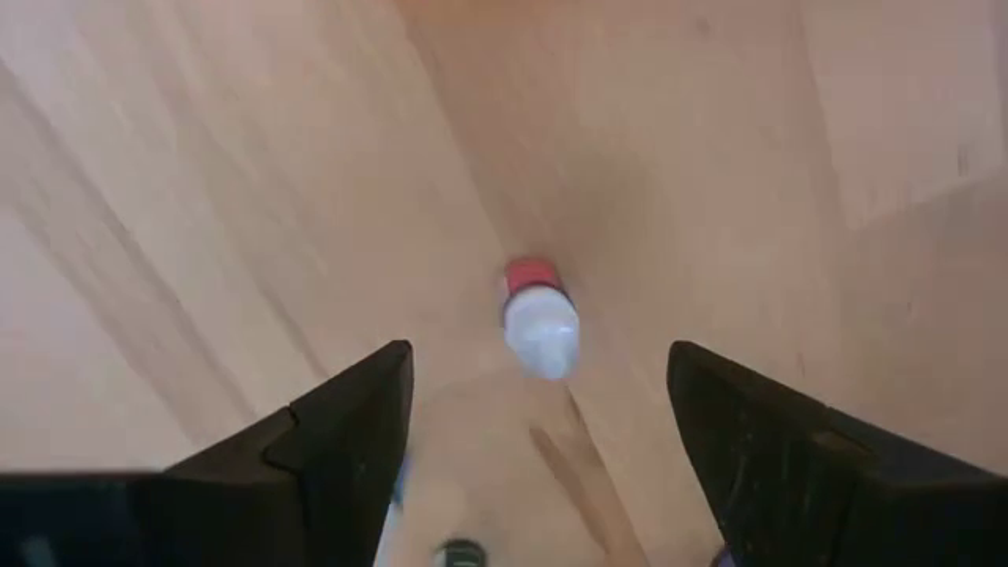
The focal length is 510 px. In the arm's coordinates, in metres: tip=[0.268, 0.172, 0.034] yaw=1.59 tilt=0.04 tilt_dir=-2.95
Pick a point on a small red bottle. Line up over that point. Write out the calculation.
Small red bottle: pixel (537, 320)
Going straight down, the gripper lands at: (550, 357)
Offset right in the picture: about -0.003 m
Offset up in the picture: about 0.008 m
Picture right, in the arm's axes = (cos(yaw), sin(yaw)) = (cos(1.59), sin(1.59)) = (-0.019, 1.000)
Picture up, in the arm's axes = (-sin(yaw), cos(yaw)) = (-1.000, -0.019)
Move = offset right * picture right + offset up * picture up = -0.003 * (-0.019, 1.000) + 0.008 * (-1.000, -0.019) = (-0.008, -0.003) m
Goal = tip + move = (0.268, 0.172) + (-0.008, -0.003) = (0.260, 0.169) m
Distance to move = sqrt((-0.008)^2 + (-0.003)^2) = 0.009 m
Lined up to begin with (within 0.02 m)? 0.009 < 0.02, so yes
